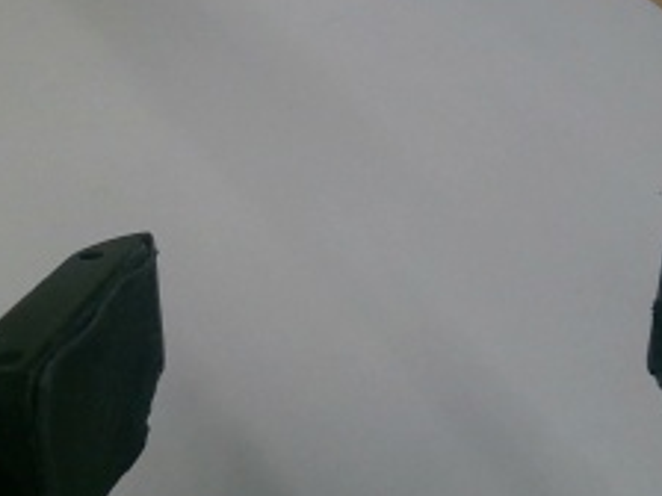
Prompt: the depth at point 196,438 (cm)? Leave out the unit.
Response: 14.4

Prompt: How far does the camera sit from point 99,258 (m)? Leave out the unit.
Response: 0.088

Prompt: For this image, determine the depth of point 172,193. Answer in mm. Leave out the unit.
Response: 185

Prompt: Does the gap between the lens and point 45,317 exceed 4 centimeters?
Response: yes

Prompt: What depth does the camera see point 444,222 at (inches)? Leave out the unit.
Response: 8.2

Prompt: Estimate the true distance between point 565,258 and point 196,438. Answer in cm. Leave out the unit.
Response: 13.6

